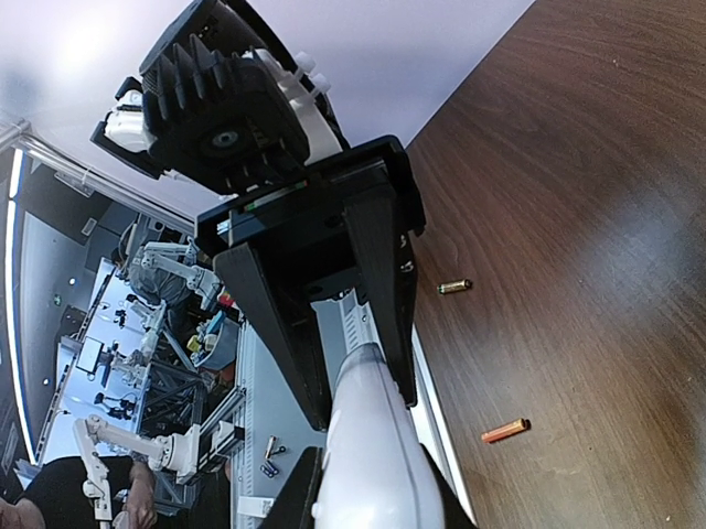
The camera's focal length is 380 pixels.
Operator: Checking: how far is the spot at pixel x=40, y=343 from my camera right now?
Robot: The spot at pixel x=40, y=343 sits about 358.2 cm away.
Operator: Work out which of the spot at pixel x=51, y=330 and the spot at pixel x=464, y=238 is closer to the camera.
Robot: The spot at pixel x=464, y=238 is closest.
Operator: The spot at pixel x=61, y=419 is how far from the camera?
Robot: I'd estimate 232.1 cm.
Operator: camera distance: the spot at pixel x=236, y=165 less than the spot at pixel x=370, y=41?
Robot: yes
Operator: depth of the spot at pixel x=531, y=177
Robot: That's 39.1 cm.
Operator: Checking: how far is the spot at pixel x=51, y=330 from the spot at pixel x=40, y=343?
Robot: roughly 24.8 cm
